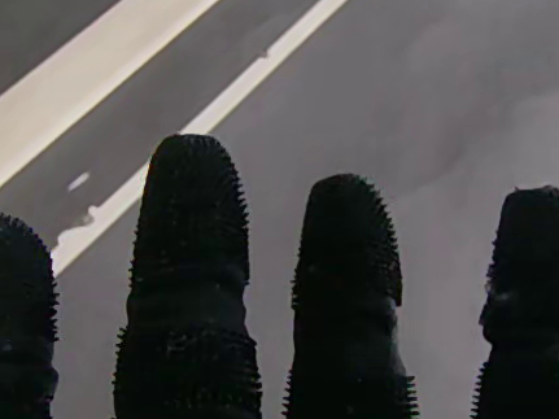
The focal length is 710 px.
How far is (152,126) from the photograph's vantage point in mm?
463

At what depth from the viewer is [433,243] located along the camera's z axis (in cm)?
53.4

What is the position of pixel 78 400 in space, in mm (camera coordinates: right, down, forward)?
(-119, 114, 439)

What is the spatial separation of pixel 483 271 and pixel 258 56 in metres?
0.240

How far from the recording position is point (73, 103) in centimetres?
44.5

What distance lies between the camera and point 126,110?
1.502 ft

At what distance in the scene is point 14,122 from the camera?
1.417ft

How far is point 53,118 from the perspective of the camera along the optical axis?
441 millimetres

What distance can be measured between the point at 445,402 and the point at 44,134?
0.340 m

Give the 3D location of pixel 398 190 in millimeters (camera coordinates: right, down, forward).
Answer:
(90, -15, 527)

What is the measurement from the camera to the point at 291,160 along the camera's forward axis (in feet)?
1.634

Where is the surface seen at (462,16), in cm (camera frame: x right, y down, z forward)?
(14.7, -15.4, 55.4)

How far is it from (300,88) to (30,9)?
7.10 inches

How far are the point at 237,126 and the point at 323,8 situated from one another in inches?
4.35

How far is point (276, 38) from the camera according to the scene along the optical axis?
497 mm

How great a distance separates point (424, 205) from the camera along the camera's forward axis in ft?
1.750
